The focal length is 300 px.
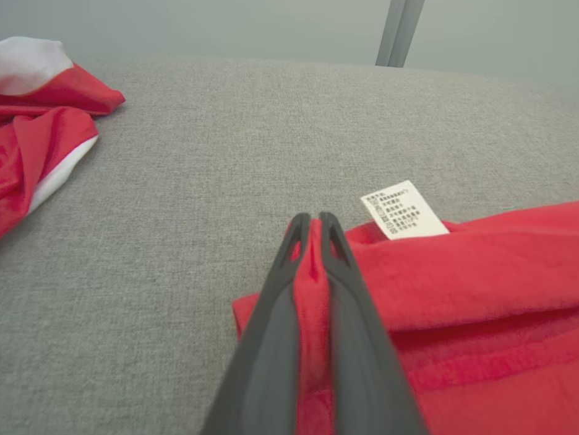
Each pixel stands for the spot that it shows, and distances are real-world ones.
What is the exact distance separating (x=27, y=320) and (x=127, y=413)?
6.1 centimetres

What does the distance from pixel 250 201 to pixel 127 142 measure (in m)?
0.102

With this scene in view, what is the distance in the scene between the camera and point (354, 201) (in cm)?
18.3

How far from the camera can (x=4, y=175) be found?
159 mm

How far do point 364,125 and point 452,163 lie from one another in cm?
7.3

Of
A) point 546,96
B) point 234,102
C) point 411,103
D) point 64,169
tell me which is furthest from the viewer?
point 546,96

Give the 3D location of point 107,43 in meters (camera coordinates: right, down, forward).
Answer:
(-0.343, -0.330, 0.563)

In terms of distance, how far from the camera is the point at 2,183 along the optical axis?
15.3 cm

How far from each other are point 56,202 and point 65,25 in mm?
566

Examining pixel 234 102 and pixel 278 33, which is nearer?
pixel 234 102

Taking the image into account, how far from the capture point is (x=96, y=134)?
200 mm

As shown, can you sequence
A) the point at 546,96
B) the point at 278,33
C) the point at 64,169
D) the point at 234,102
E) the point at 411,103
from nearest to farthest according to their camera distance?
the point at 64,169 → the point at 234,102 → the point at 411,103 → the point at 546,96 → the point at 278,33

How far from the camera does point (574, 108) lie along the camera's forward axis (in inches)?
12.03

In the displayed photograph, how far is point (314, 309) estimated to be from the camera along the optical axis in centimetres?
7.2

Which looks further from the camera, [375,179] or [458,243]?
[375,179]

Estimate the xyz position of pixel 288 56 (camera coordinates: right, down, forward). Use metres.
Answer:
(-0.002, -0.336, 0.618)

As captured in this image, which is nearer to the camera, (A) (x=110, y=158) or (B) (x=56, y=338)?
(B) (x=56, y=338)

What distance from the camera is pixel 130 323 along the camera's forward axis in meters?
0.132

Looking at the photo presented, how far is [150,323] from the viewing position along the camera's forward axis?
5.22 inches

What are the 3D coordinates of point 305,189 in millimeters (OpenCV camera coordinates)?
(10, -18, 187)

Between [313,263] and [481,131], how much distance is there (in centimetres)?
24.4

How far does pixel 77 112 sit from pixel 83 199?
70mm

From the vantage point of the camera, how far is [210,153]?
0.670 ft
